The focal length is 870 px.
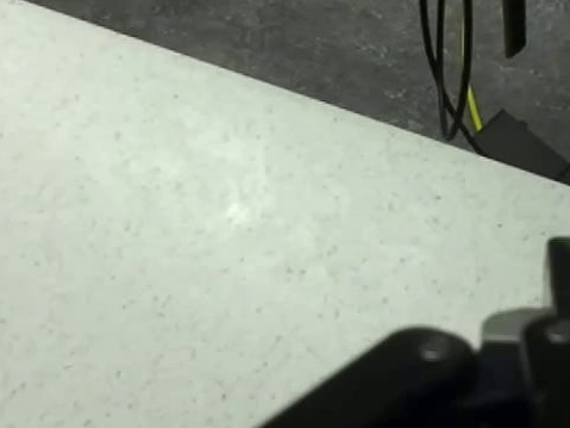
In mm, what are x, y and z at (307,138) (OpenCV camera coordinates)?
(10, -31, 358)

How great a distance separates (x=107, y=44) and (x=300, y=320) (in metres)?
0.16

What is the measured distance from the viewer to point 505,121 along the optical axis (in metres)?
1.18

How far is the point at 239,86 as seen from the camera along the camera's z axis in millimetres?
377

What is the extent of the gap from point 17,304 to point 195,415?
8.9 cm

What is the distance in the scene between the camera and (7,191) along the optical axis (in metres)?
0.39

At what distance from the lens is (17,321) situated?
363 mm

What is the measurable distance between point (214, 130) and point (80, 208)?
6.3 cm

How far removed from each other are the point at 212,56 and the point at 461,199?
3.654 feet

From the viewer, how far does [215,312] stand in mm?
341

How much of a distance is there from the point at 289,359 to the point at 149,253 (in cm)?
7.4

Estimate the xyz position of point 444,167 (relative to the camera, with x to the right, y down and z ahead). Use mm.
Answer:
(63, -18, 337)

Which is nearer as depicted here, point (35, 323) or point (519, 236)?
point (519, 236)

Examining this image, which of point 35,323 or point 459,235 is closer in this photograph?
point 459,235

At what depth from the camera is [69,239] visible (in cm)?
37.0

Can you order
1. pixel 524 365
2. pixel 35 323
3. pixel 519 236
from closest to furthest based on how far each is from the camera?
pixel 524 365 < pixel 519 236 < pixel 35 323

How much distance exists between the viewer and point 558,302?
0.13 meters

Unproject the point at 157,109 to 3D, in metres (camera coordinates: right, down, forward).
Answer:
(-0.053, -0.045, 0.383)

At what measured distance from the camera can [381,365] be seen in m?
0.12

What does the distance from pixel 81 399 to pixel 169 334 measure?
39 millimetres

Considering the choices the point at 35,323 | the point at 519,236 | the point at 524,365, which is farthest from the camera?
the point at 35,323

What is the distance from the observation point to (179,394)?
0.33m
